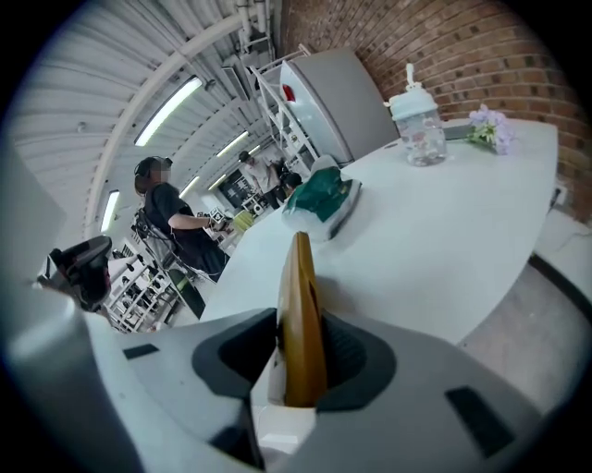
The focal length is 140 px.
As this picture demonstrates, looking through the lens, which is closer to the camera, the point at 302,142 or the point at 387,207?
the point at 387,207

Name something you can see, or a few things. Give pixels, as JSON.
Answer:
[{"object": "table", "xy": [443, 232]}, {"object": "clear bottle", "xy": [418, 128]}, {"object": "calculator", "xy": [302, 315]}]

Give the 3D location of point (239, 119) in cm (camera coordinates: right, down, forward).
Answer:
(-162.3, -335.7, 306.3)

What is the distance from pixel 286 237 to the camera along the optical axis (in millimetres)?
319

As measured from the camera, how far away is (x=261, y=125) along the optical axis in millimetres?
4204

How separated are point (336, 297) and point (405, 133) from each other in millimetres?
341

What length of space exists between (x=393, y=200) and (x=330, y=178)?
11.3 centimetres

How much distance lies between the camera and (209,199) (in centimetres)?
463.3

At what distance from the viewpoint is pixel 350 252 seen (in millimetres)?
168

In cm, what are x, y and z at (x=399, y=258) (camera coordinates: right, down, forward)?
(10.2, 2.0, 12.1)

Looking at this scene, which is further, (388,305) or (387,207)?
(387,207)

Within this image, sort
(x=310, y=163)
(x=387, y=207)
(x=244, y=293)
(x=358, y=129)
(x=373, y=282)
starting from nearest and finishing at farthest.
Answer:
1. (x=373, y=282)
2. (x=387, y=207)
3. (x=244, y=293)
4. (x=358, y=129)
5. (x=310, y=163)

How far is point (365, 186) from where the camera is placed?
0.956 ft

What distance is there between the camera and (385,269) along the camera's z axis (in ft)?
0.40

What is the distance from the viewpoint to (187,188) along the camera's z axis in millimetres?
3933

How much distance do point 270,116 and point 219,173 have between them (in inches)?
147.60

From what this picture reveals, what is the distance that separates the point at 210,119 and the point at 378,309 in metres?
4.10

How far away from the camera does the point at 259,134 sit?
14.569 feet
